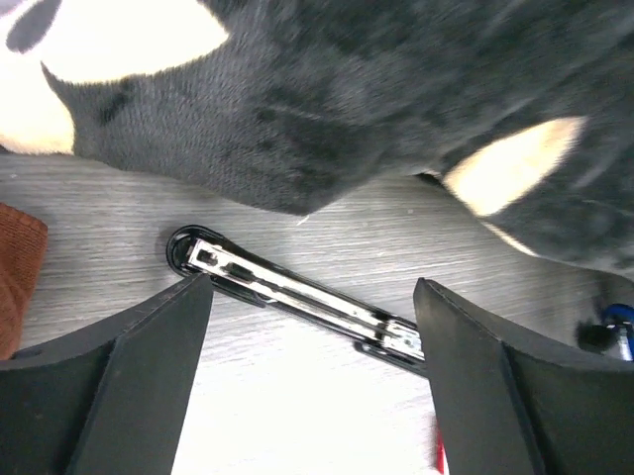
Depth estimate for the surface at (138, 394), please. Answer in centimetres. Around 8.5 centimetres.
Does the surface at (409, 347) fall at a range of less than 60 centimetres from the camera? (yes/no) Yes.
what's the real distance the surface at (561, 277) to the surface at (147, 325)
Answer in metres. Around 0.397 metres.
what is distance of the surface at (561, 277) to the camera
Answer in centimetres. Around 37.5 centimetres.
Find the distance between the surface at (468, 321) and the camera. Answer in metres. Around 0.098 metres.
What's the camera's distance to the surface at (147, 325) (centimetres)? Around 9.3 centimetres.
